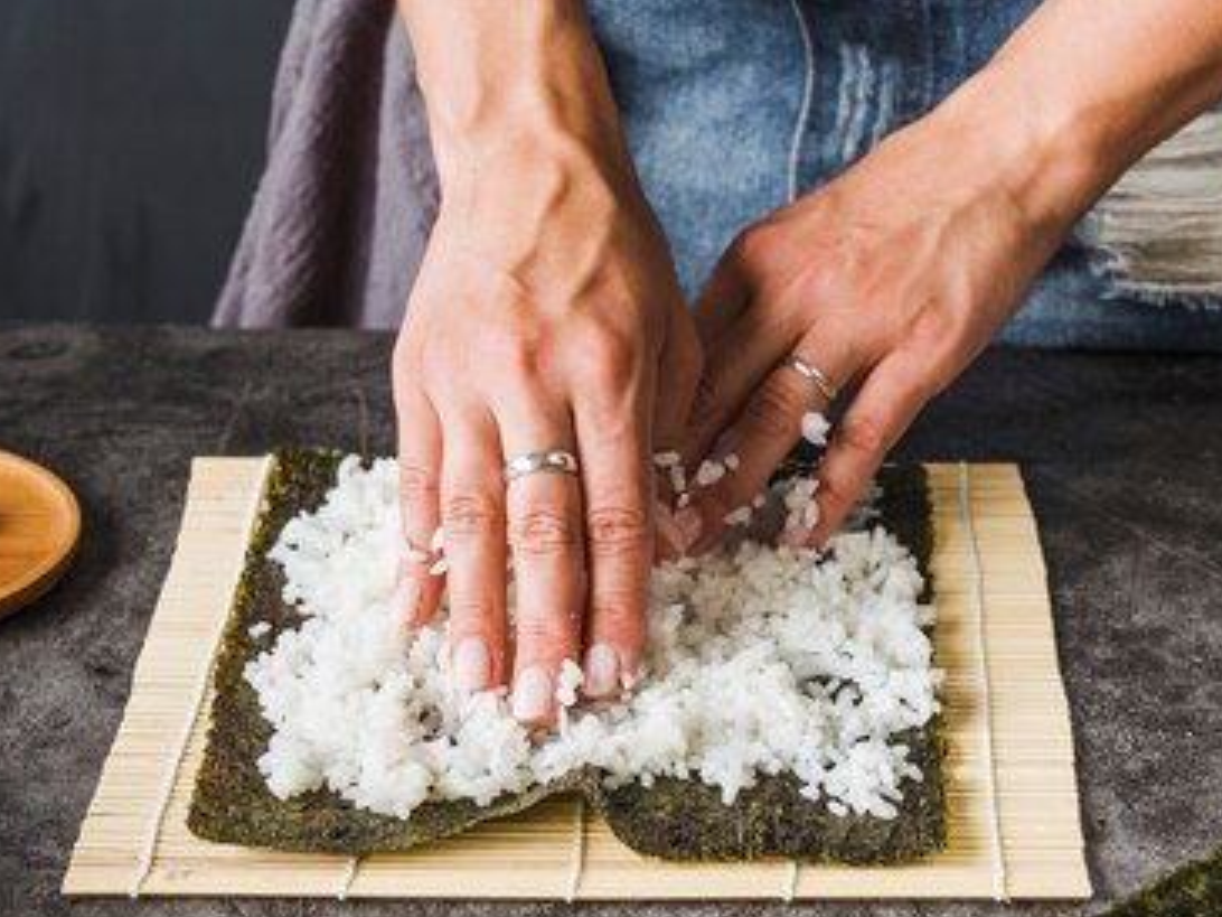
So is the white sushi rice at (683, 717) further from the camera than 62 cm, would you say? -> Yes.
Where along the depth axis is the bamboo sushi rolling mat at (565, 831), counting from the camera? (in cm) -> 90.7 cm.
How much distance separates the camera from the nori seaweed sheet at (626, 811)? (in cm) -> 90.0 cm.
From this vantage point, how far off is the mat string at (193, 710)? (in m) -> 0.948 m.
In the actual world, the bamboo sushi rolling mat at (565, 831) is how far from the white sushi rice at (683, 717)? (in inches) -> 1.8 in.
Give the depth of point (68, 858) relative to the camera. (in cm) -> 88.8 cm.
